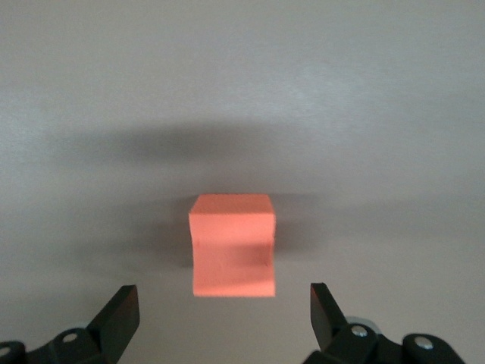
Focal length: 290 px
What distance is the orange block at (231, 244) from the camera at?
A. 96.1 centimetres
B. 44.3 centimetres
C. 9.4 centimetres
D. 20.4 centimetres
D
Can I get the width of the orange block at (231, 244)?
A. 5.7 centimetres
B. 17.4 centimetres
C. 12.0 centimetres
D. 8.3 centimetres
A
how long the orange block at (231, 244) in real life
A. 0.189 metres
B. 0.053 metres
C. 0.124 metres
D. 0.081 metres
D
